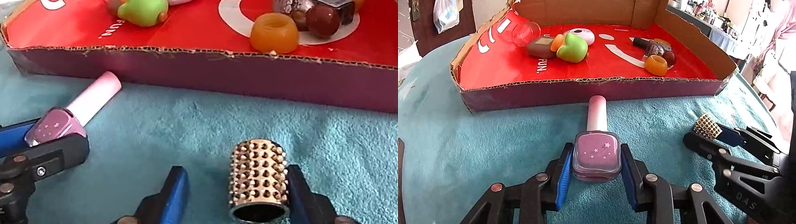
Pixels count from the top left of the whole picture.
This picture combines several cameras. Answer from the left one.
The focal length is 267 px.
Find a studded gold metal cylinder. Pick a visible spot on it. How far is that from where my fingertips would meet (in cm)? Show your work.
Where the fingertips would meet: at (236, 178), depth ≈ 12.9 cm
Studded gold metal cylinder: at (260, 178), depth ≈ 10.2 cm
Ahead = object depth - fingertip depth = 10.2 - 12.9 = -2.7 cm
Right of the fingertips ≈ 0.9 cm
Down from the fingertips ≈ -0.8 cm
Straight-line distance = √(ahead² + right² + down²) = √((-2.7)² + 0.9² + (-0.8)²) = 3.0 cm
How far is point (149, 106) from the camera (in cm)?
16.6
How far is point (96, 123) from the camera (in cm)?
15.9
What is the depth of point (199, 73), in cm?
15.1
